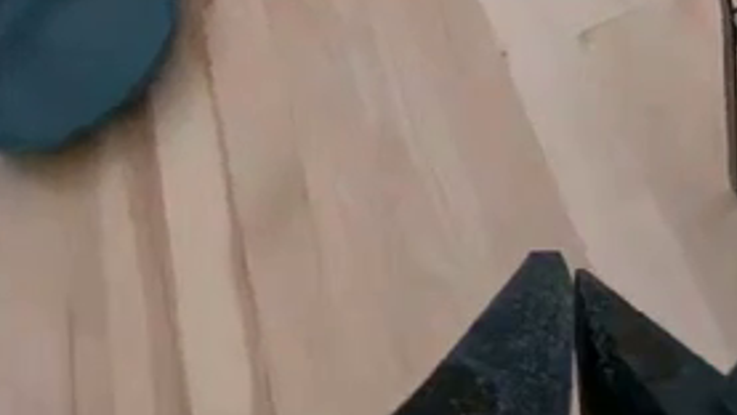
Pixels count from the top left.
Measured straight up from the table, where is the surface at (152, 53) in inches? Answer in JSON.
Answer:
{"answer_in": 0.6}
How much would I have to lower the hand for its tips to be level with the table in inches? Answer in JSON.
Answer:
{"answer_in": 13.1}
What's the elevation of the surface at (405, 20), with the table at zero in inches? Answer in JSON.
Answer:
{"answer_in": 0.0}
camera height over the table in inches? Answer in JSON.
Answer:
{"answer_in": 17.2}
